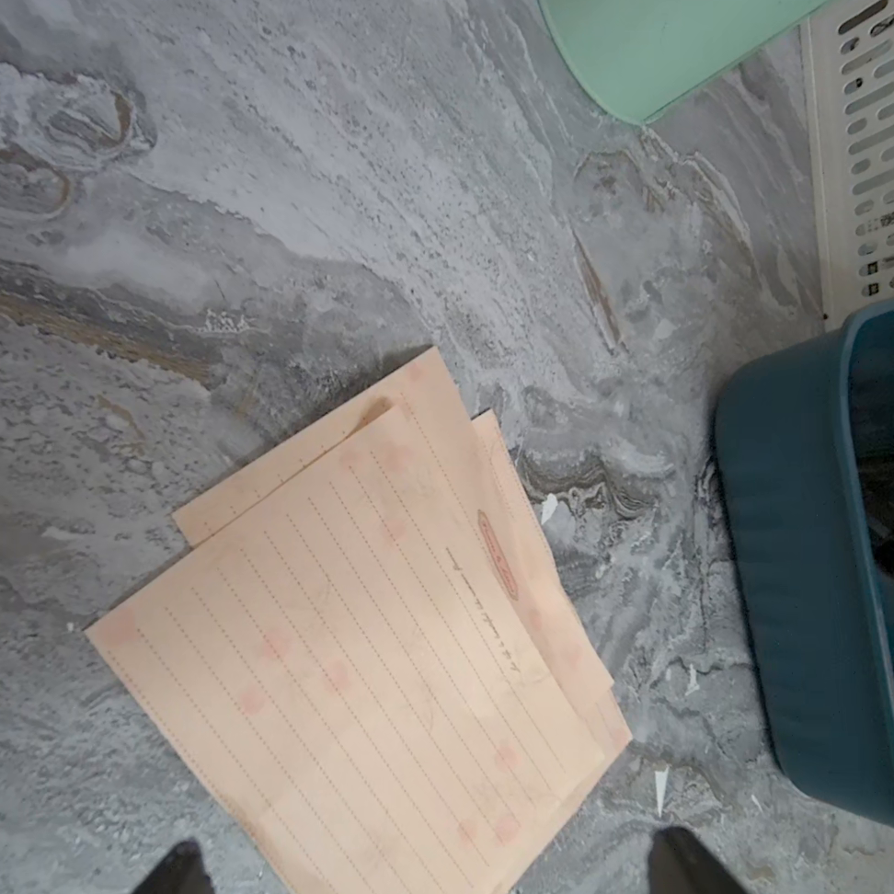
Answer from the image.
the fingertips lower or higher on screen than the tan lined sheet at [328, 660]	lower
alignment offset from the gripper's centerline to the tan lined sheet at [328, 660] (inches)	left by 1.2; down by 1.3
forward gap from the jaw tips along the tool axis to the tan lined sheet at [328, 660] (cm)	8.2
